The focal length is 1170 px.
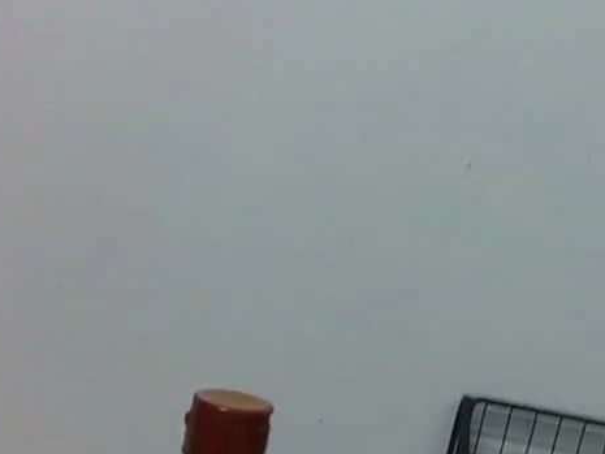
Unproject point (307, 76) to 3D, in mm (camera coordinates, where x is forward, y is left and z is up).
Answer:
(577, -3, 73)

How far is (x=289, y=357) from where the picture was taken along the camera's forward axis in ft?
1.921

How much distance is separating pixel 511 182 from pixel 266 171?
0.122 meters

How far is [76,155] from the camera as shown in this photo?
578 mm

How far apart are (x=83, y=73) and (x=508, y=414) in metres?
0.267

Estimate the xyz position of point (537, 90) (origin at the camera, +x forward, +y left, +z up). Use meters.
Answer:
(0.578, -0.117, 0.068)

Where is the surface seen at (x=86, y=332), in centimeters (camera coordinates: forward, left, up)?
(58.4, 10.4, -5.2)

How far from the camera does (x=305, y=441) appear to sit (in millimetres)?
589

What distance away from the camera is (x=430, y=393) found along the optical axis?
58.8cm

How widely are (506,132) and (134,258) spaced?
0.193m

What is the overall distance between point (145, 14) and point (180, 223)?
10.0 cm

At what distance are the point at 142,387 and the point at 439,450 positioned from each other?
0.151m

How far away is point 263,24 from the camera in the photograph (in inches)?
22.63

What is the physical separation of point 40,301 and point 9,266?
22mm

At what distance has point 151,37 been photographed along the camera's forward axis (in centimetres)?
57.5

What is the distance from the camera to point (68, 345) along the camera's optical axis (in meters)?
0.584

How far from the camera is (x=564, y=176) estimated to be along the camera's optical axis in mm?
581

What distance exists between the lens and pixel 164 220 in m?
0.581
